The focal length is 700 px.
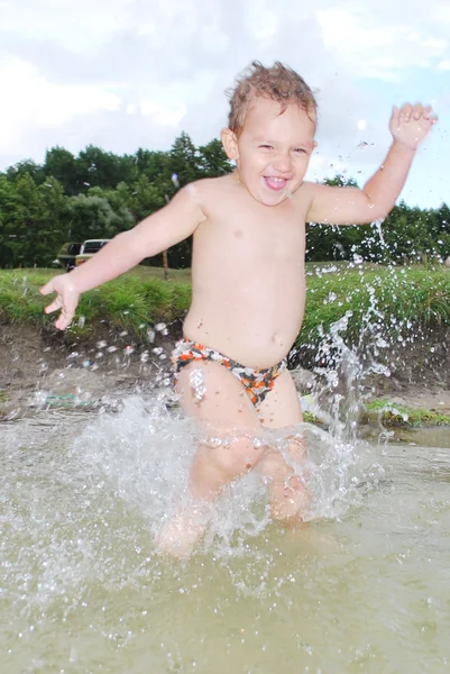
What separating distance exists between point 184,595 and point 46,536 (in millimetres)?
676

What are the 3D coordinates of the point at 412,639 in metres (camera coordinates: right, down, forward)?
(0.49, 0.79, 1.84)

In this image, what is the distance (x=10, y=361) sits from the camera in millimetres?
6109

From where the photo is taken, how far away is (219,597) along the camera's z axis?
2.07 meters

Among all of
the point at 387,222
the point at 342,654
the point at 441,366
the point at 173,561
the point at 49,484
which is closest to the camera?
the point at 342,654

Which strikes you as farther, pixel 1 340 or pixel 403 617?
pixel 1 340

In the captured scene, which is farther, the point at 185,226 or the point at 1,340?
the point at 1,340

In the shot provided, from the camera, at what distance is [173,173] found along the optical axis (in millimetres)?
14320

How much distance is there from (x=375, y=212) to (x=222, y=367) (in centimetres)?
93

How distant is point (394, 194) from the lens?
279 cm

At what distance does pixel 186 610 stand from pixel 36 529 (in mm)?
826

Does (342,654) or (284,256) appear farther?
(284,256)

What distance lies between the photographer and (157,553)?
2.36 m

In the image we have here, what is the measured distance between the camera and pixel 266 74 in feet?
8.15

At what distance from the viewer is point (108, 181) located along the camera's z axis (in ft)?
119

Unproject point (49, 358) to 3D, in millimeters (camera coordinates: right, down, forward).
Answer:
(-1545, 193, 6203)

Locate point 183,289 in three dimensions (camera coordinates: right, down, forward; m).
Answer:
(-0.43, -0.50, 7.32)

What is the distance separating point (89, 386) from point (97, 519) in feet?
10.1

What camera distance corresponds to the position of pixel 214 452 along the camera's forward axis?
2.34 m

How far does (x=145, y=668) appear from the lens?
1726 millimetres

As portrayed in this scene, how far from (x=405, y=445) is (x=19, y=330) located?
3.77 m

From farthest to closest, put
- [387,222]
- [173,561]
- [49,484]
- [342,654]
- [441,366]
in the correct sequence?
1. [387,222]
2. [441,366]
3. [49,484]
4. [173,561]
5. [342,654]

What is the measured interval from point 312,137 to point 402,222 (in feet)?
30.5
